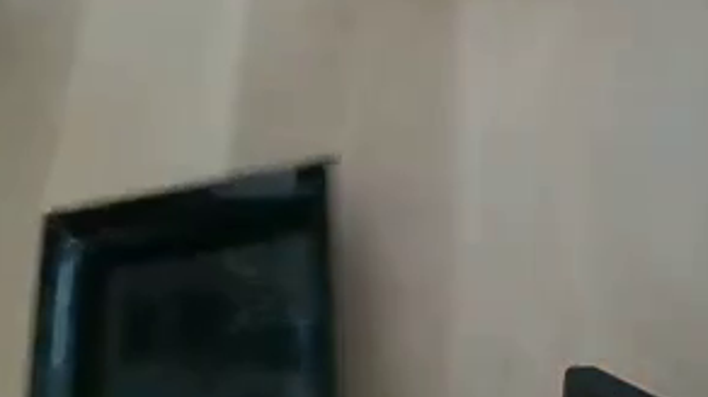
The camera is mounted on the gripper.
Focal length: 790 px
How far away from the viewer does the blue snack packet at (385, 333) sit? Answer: I don't see any blue snack packet in this image.
Is the camera more than 0.07 metres away from the square plate at (192, 354)? Answer: yep
